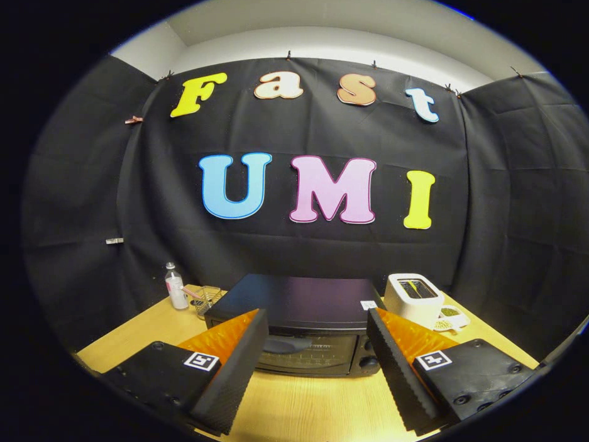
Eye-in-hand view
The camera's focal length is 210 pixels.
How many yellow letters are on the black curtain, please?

There are two yellow letters.

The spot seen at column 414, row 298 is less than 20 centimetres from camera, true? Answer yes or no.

no

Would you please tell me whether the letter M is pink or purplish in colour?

Yes, the letter M is a pinkish-purple colour.

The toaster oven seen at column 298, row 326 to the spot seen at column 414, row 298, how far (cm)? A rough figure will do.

30 centimetres

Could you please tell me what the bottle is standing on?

The wooden table

